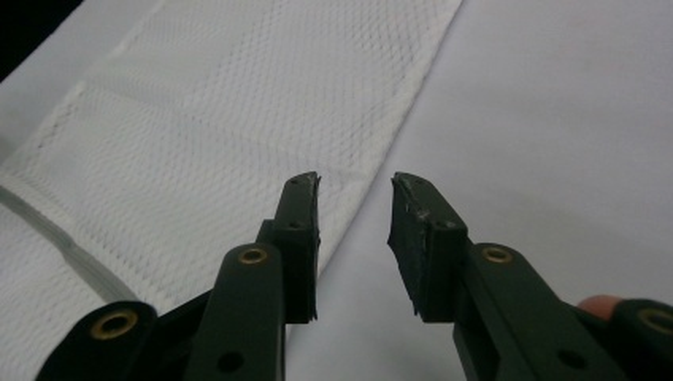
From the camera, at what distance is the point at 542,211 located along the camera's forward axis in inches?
5.56

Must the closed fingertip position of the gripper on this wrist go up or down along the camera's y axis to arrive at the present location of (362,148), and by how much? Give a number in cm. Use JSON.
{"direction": "up", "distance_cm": 3.1}

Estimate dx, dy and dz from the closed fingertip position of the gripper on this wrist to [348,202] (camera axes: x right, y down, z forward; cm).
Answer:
(-0.2, -0.3, 5.9)

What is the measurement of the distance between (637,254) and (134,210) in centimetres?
25.5

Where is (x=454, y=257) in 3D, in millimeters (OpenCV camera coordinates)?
(25, 14, 73)

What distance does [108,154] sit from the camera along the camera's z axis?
0.832ft

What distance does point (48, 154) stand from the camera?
280 mm

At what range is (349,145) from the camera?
0.19 m

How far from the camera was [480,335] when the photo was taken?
0.07 metres

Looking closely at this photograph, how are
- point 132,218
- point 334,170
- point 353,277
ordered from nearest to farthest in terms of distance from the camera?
point 353,277 → point 334,170 → point 132,218

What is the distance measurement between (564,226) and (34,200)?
1.116 feet

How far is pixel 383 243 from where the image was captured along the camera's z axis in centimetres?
15.6

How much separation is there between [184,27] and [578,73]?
29.9 cm

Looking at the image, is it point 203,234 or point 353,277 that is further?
point 203,234

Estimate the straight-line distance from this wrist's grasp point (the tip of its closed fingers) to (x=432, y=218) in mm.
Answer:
39

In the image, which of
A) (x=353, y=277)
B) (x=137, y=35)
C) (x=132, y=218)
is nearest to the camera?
(x=353, y=277)

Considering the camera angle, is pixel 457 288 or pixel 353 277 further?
pixel 353 277

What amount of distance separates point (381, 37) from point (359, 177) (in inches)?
3.96

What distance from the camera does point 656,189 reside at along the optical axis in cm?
13.2

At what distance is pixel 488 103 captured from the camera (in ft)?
0.56

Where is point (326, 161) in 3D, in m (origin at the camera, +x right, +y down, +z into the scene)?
(-0.005, -0.016, 0.187)

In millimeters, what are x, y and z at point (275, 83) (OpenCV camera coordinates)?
(-40, -72, 229)

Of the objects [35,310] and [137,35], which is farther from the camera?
[137,35]

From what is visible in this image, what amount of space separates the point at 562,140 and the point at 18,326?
31.2cm

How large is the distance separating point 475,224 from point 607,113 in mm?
77

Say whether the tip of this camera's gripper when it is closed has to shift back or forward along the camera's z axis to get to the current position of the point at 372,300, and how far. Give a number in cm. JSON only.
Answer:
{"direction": "forward", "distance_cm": 3.4}

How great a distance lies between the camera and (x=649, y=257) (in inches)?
4.85
